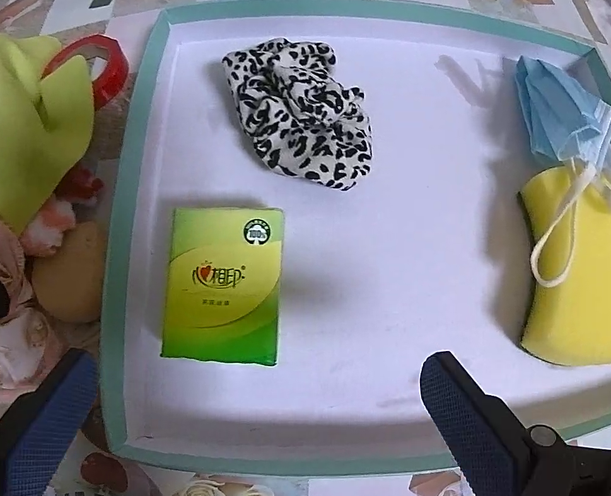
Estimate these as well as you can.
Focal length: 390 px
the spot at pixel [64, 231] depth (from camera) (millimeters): 161
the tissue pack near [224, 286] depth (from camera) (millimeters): 150
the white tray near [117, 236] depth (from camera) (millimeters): 155
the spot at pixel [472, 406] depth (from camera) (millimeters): 81
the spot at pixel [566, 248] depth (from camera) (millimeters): 154
